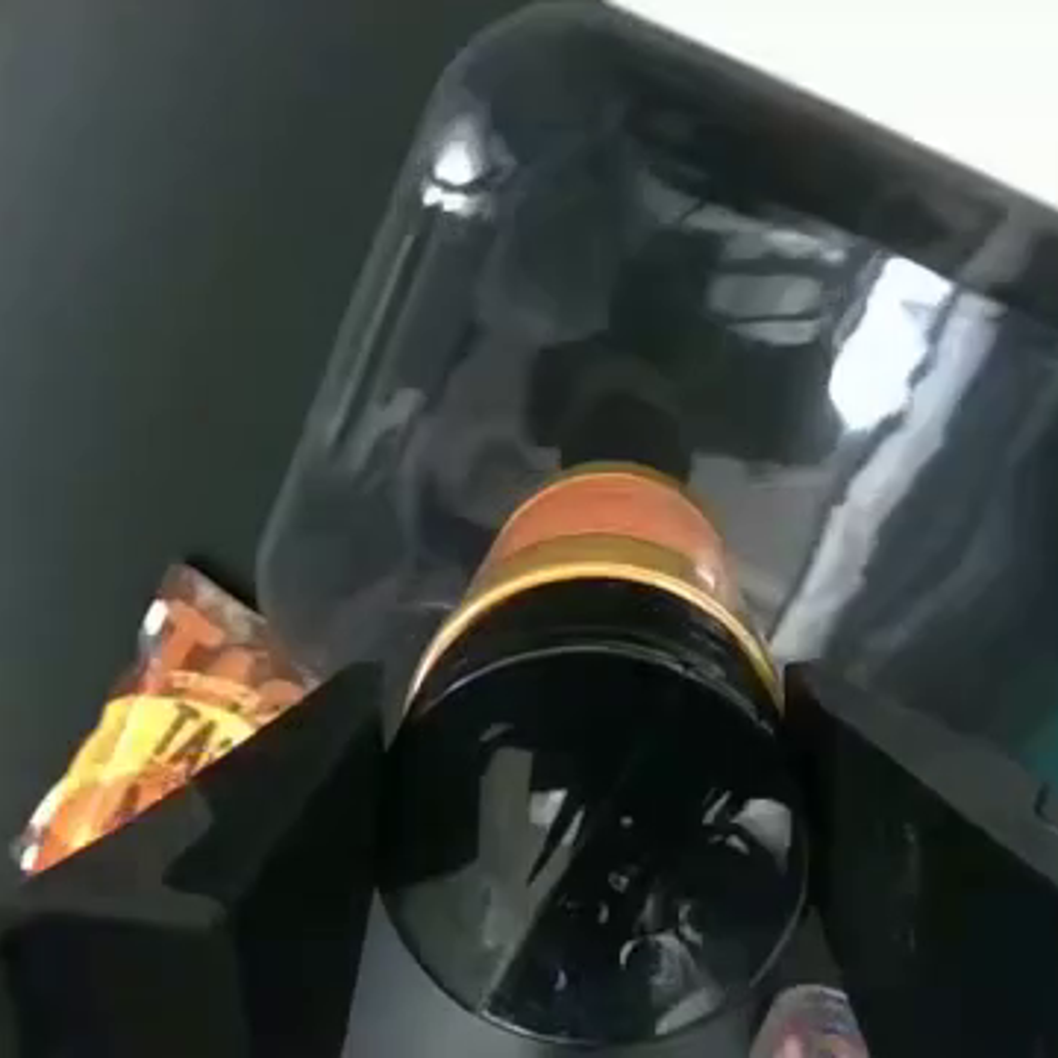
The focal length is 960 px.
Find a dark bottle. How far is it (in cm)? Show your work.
Pixel: (577, 853)
Opposite edges: (392, 752), (783, 752)
Size in pixels = 783 - 392 = 391 px
True size ≈ 3.7 cm
Depth = focal length × true size / size in pixels = 960 × 3.7 / 391 = 9.1 cm
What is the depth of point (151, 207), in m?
0.261
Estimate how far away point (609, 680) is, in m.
0.089
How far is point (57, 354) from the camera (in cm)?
27.6
